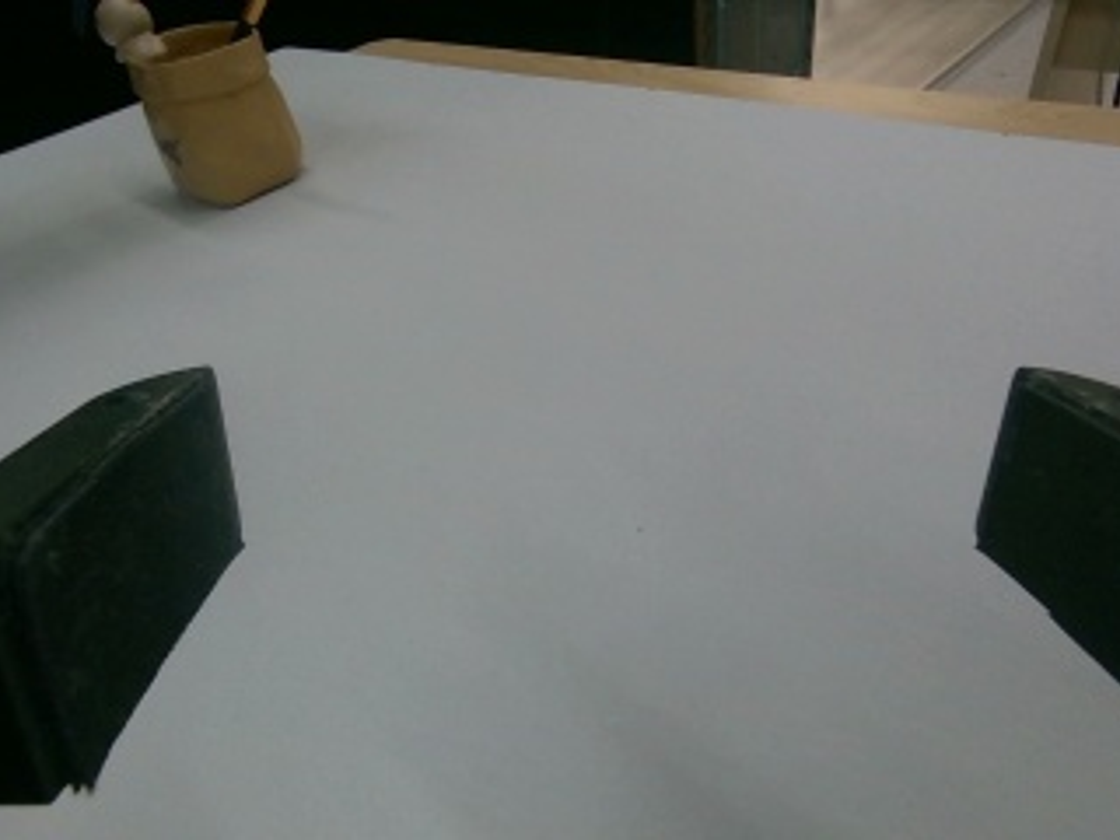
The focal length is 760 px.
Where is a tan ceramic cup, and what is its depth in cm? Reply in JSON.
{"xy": [218, 117], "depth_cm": 38.9}
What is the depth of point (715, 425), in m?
0.23
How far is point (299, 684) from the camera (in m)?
0.18
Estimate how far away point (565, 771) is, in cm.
15.8
